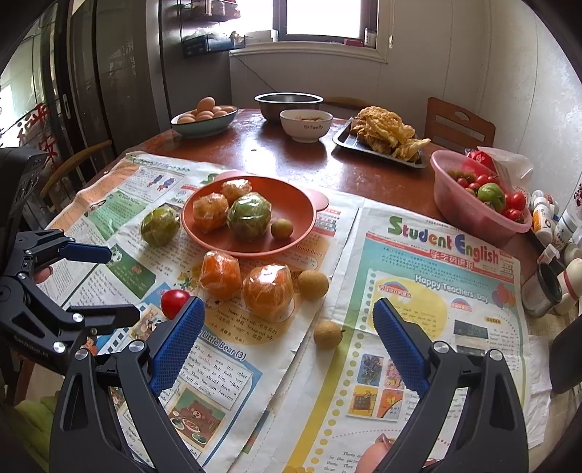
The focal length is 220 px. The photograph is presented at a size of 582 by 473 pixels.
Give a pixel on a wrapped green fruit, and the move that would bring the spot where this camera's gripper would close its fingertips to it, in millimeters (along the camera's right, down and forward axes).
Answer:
(160, 226), offset (-142, -52, 88)

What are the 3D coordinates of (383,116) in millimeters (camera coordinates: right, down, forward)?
(205, -266, 395)

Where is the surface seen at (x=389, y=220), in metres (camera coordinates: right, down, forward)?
(0.131, -0.025, 0.268)

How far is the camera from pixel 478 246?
223 mm

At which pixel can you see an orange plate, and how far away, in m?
[291, 193], 0.275 m

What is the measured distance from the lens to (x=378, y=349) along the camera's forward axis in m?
0.160

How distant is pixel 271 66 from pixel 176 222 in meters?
1.253

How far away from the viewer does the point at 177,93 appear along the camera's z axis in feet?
2.482

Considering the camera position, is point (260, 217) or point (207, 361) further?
point (260, 217)

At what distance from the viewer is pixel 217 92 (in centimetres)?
101.5

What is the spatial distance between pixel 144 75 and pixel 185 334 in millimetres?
1014

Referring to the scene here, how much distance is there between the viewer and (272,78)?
1056 millimetres

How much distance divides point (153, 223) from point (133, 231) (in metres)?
0.073

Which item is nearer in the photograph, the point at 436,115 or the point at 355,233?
the point at 355,233

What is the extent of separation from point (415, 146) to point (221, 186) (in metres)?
0.381

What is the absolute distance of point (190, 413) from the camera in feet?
0.389

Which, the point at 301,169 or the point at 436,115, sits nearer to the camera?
the point at 301,169

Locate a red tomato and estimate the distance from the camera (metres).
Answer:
(175, 303), 0.165 metres

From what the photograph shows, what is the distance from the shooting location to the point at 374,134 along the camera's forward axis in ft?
1.377

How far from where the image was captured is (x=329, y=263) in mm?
225
